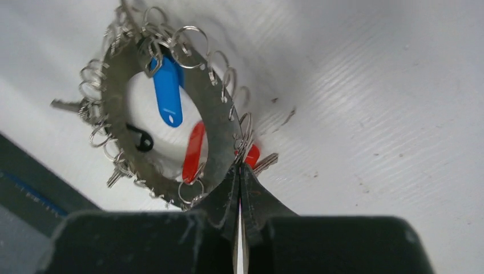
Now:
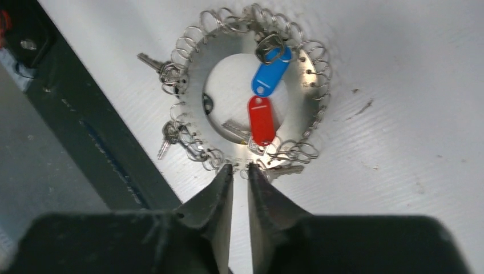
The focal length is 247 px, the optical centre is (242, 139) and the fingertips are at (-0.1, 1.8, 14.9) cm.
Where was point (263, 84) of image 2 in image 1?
[168, 111]
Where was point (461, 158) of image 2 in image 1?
[398, 154]
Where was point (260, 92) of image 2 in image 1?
[172, 120]
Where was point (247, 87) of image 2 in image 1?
[160, 116]
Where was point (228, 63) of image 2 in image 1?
[132, 85]
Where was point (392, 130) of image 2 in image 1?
[322, 135]
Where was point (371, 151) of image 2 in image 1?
[306, 159]
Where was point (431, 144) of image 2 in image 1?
[365, 143]
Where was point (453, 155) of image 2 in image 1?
[389, 151]
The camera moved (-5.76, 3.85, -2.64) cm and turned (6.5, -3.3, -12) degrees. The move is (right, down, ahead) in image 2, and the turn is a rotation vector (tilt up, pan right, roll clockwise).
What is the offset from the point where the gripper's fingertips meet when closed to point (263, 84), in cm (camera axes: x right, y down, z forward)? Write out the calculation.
Same point in image 1: (168, 111)
Lens distortion: small
Corrected for the turn = (168, 111) rotated by (-6.5, 3.3, 12) degrees = (188, 126)
Shift in x = 188 − 263 = -75 px
Pixels from centre = 188 − 242 = -54 px
Depth = (focal length × move right − pixels from centre × move ahead) / shift = (247 × (-5.76) − (-54) × (-2.64)) / (-75) = (-1422.72 − 142.56) / (-75) = -1565.28 / (-75) = 20.9 cm
Right of the camera = (x − centre x) × depth / focal length = (263 − 242) × 20.9 / 247 = 1.8 cm
Down from the camera = (y − centre y) × depth / focal length = (84 − 139) × 20.9 / 247 = -4.7 cm
From the fingertips = (right, down, depth) − fingertips = (1.8, -4.7, 20.9) − (-0.1, 1.8, 14.9) = (1.9, -6.5, 6.0) cm
Between the fingers? no
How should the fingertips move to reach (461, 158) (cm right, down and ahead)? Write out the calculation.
Same point in image 1: (398, 154)
Lens distortion: small
Corrected for the turn = (398, 154) rotated by (-6.5, 3.3, 12) degrees = (412, 219)
Shift in y = 219 − 158 = 61 px
Pixels from centre = 219 − 139 = 80 px
Depth = (focal length × move down − pixels from centre × move ahead) / shift = (247 × 3.85 − 80 × (-2.64)) / 61 = (950.95 − (-211.2)) / 61 = 1162.15 / 61 = 19.1 cm
Right of the camera ≈ 17.2 cm
Down from the camera ≈ 1.5 cm
From the fingertips = (right, down, depth) − fingertips = (17.2, 1.5, 19.1) − (-0.1, 1.8, 14.9) = (17.3, -0.3, 4.2) cm
Between the fingers? no
